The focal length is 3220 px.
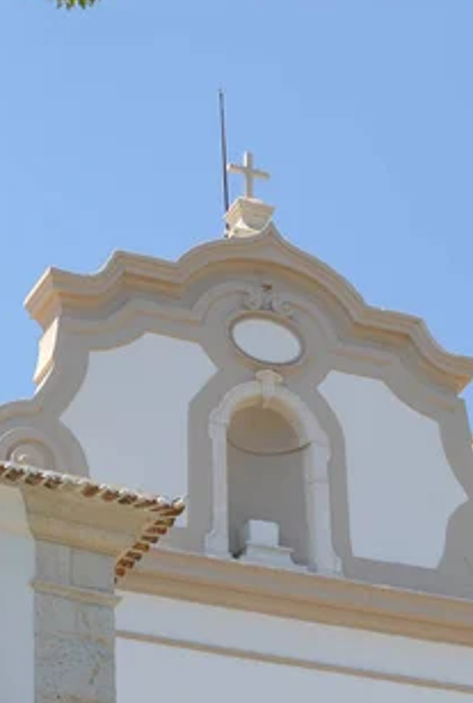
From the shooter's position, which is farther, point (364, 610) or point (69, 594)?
point (364, 610)

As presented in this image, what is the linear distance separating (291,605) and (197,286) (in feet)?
9.52

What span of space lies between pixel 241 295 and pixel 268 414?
1.00 m

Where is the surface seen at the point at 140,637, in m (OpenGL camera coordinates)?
(-0.70, -2.09, -23.49)

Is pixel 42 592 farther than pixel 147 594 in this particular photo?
No

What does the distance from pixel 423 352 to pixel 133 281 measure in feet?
8.42

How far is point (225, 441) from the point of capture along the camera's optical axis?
25.1 metres

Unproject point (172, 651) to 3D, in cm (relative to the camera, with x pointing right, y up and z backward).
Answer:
(-47, -220, -2358)

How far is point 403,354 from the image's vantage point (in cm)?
2626

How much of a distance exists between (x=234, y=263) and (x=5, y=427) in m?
2.73

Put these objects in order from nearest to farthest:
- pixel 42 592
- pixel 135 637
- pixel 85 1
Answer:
pixel 85 1 → pixel 42 592 → pixel 135 637

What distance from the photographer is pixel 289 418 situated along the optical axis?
25.5 meters

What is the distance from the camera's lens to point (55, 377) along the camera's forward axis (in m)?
24.6

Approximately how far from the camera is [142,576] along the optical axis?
23.7m

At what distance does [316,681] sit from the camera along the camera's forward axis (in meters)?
24.0

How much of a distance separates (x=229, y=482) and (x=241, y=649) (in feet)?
5.90

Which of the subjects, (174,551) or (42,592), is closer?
(42,592)

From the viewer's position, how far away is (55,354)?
81.1 ft

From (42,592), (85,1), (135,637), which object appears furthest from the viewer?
(135,637)

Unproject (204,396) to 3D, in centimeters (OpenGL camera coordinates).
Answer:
(-25, -35, -2513)

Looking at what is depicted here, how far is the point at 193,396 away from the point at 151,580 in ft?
6.29

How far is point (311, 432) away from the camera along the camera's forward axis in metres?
25.4

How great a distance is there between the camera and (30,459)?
2407 centimetres
